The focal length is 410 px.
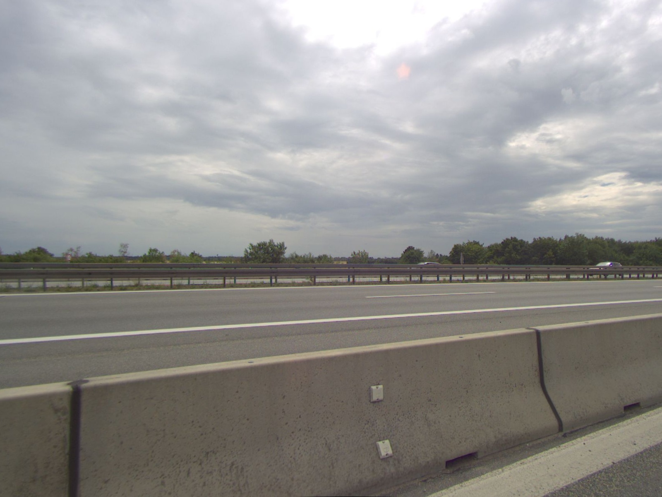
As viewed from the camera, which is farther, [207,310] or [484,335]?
[207,310]

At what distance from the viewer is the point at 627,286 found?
18065mm

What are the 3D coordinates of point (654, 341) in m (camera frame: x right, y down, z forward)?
(3.78, 1.04, 4.58)

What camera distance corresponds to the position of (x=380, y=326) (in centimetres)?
795

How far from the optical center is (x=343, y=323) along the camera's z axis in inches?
333

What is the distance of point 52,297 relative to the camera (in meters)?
11.5

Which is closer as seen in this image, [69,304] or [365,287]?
[69,304]

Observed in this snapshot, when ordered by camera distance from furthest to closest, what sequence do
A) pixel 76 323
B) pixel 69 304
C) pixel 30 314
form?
pixel 69 304 → pixel 30 314 → pixel 76 323

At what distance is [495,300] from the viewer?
1235cm

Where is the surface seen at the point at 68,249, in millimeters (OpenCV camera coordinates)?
(-29599, 61, 47553)

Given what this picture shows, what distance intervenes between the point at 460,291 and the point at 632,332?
10496 millimetres

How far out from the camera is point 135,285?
15.2 meters

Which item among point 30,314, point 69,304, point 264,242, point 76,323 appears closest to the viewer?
point 76,323

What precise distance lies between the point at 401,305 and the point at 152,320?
592cm

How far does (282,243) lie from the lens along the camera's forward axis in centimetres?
5304

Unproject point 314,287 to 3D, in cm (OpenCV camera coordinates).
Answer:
(-60, 141, 1535)

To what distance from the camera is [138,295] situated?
12.5 metres

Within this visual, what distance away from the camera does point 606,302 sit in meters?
12.2

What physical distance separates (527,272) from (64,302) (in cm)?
2642

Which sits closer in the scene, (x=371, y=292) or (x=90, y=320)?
(x=90, y=320)

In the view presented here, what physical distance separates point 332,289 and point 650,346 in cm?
1089

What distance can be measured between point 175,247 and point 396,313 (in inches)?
1906

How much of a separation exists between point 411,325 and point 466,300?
14.8 ft
